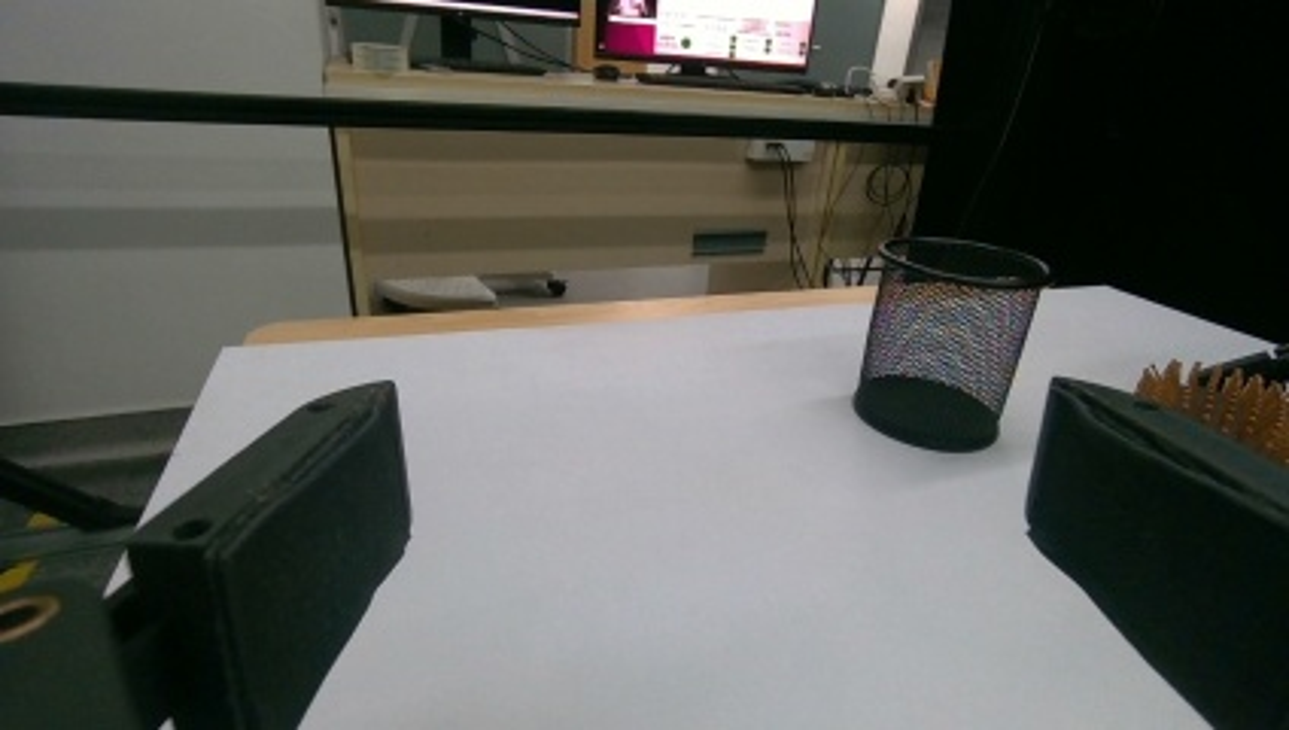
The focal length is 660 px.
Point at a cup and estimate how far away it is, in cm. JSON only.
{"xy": [953, 345], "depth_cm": 34.3}
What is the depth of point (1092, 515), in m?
0.080
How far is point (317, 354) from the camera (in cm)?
41.8
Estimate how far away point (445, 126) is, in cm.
105.8
